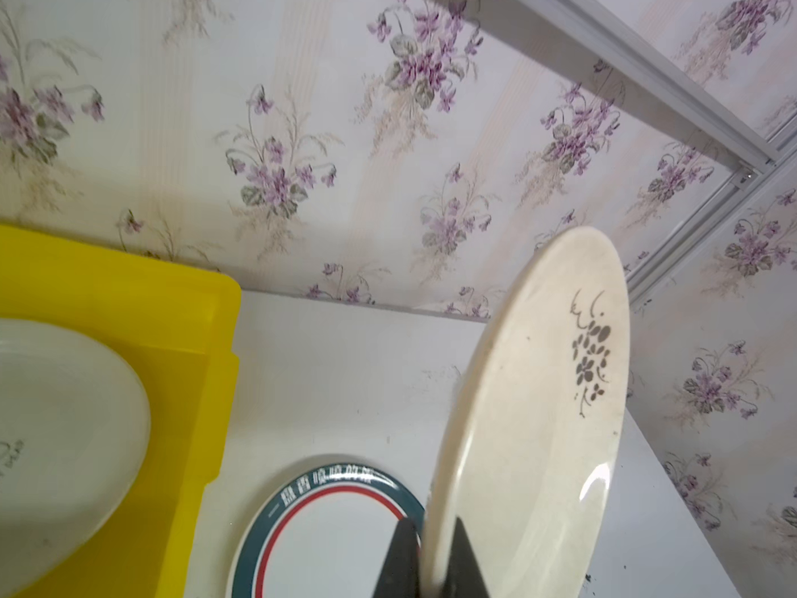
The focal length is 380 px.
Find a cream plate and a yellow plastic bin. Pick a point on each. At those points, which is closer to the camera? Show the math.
Cream plate: at (20, 406), depth ≈ 28.3 cm
Yellow plastic bin: at (156, 309), depth ≈ 33.8 cm
Depths: 28.3 < 33.8
Answer: cream plate
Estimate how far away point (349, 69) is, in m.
0.38
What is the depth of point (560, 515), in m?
0.17
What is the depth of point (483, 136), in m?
0.47
